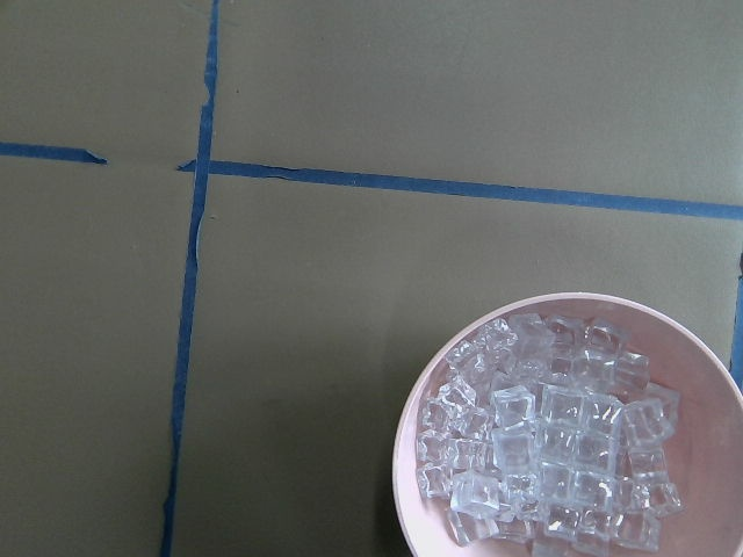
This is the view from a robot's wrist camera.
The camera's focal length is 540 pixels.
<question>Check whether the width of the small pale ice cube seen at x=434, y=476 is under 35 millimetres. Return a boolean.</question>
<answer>true</answer>
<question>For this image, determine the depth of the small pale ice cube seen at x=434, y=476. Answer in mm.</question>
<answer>347 millimetres</answer>
